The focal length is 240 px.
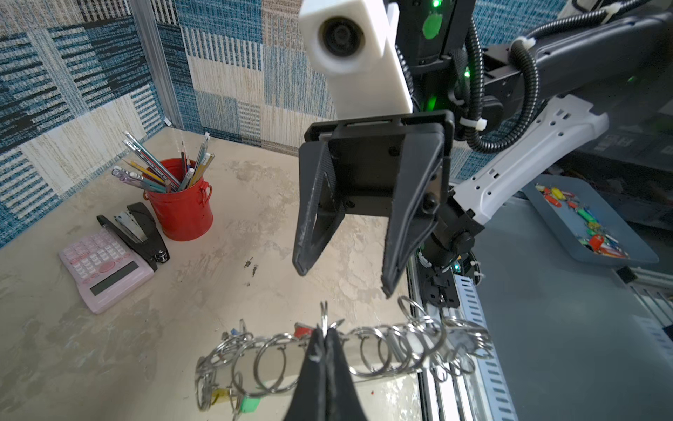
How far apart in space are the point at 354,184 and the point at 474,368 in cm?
36.1

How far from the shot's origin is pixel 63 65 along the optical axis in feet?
1.501

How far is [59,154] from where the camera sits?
0.478 m

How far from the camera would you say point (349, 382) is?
0.067 meters

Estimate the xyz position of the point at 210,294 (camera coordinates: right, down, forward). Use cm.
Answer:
(-18.7, 14.2, 39.3)

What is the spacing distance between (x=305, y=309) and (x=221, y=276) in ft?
0.519

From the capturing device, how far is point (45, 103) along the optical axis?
0.442 metres

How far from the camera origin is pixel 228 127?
2.468ft

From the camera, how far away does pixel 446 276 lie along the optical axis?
1.545 feet

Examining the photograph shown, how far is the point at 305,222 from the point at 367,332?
0.060m

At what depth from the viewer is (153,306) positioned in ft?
1.204

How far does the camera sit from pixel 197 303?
1.246ft

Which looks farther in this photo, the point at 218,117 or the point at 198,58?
the point at 218,117

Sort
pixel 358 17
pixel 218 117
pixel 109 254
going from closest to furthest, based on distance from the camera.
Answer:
1. pixel 358 17
2. pixel 109 254
3. pixel 218 117

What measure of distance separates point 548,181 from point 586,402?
58.8cm

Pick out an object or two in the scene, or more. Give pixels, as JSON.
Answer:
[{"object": "green tag", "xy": [251, 403]}]

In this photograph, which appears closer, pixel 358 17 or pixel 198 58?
pixel 358 17

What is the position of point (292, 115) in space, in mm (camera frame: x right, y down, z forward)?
(-89, -241, 691)
